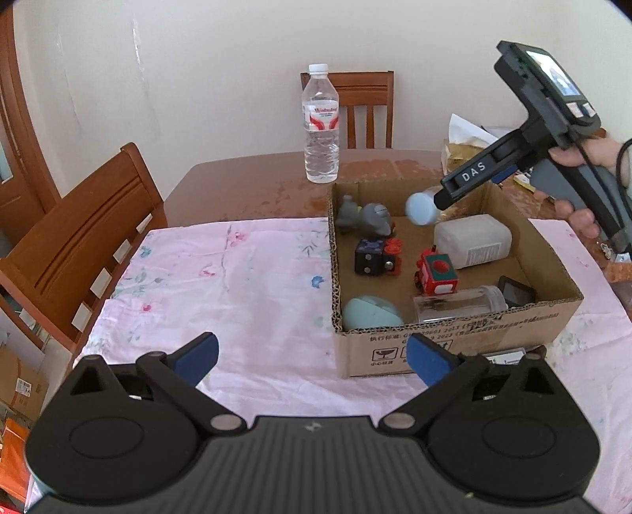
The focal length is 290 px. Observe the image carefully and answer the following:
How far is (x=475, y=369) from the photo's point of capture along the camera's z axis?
0.261 feet

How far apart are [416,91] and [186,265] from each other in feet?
4.01

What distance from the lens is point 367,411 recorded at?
0.23m

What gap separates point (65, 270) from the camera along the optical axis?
351 mm

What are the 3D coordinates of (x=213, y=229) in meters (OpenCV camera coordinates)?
(-0.154, -0.057, 0.440)

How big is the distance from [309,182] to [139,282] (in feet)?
1.14

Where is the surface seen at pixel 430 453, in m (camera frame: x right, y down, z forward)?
(0.024, 0.038, 0.048)

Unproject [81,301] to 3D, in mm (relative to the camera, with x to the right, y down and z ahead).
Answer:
(-384, 59, 378)

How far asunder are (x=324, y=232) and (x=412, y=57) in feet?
3.59

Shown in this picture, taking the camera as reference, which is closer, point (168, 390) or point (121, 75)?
point (168, 390)

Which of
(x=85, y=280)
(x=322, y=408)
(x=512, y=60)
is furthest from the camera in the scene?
(x=85, y=280)

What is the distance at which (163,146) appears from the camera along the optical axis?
1.26 meters

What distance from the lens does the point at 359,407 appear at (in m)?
0.23

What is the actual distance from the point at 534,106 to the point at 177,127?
1.44m

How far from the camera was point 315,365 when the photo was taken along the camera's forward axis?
10.55 inches

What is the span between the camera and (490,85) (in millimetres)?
1009

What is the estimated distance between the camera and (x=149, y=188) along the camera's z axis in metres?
0.54

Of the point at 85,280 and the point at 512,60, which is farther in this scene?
the point at 85,280

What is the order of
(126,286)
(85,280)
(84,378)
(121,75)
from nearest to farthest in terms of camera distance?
(84,378)
(126,286)
(85,280)
(121,75)

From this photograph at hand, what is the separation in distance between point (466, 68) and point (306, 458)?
1.49 metres

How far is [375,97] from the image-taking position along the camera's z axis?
1.07 metres

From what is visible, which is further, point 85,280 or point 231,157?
point 231,157

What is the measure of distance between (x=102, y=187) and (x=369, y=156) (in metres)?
0.56
